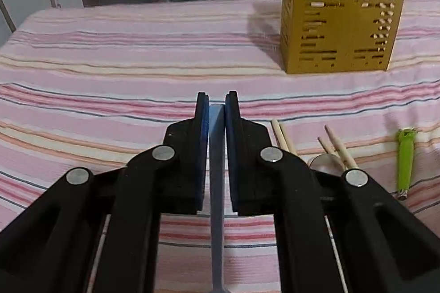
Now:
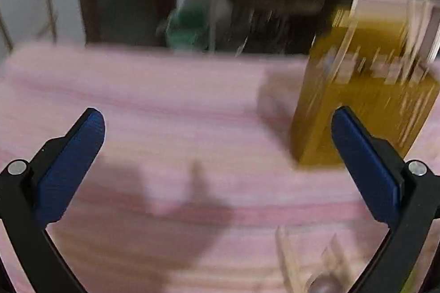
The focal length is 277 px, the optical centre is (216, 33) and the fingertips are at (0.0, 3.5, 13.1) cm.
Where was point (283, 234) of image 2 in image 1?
[277, 125]
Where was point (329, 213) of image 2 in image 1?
[320, 106]
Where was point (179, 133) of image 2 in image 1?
[179, 56]
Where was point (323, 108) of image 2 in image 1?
[296, 5]
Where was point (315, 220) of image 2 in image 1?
[308, 113]
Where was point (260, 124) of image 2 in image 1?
[252, 44]
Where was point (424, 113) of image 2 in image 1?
[396, 14]
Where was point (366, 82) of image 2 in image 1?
out of view
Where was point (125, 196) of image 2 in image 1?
[134, 105]
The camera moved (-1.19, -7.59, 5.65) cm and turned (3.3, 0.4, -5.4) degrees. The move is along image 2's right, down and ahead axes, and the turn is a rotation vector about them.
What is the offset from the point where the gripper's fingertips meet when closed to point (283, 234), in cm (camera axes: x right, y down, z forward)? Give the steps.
Match in image 1: (277, 125)
Lens distortion: too large to triangulate
Estimated depth: about 20.4 cm
Right of the camera: about 6.4 cm
Down from the camera: about 18.9 cm
Offset = (right, down, depth) - fingertips = (6.4, 18.9, 20.4) - (0.0, 3.5, 13.1) = (6.4, 15.4, 7.3) cm
Between the fingers? no
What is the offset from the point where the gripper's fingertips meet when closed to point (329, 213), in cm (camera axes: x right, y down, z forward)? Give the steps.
Match in image 1: (320, 106)
Lens distortion: too large to triangulate
Estimated depth: about 21.9 cm
Right of the camera: about 11.5 cm
Down from the camera: about 18.3 cm
Offset = (right, down, depth) - fingertips = (11.5, 18.3, 21.9) - (0.0, 3.5, 13.1) = (11.5, 14.8, 8.8) cm
Between the fingers? no
